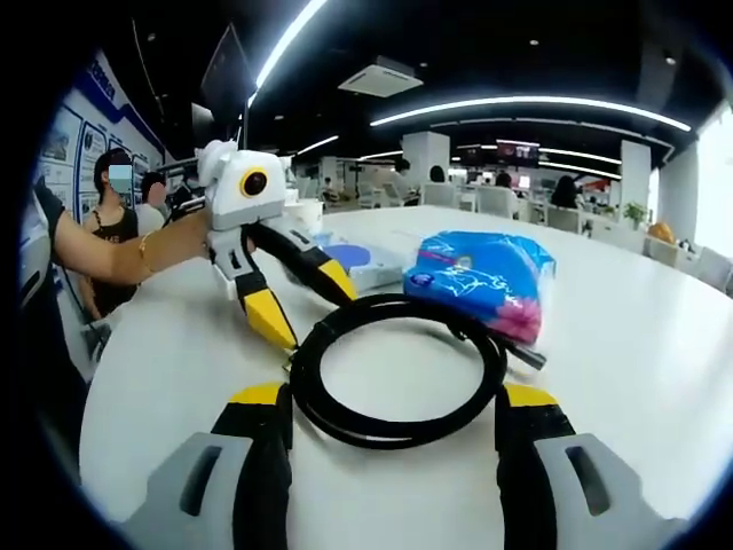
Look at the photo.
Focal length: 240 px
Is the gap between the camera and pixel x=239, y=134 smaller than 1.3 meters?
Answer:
Yes
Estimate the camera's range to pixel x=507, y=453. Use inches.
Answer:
2.5 inches
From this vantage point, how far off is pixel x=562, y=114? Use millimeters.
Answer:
2787 millimeters
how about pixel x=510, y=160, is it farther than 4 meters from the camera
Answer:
No
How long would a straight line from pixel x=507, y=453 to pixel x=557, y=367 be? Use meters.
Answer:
0.112 meters
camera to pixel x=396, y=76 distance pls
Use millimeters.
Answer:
2540 millimeters
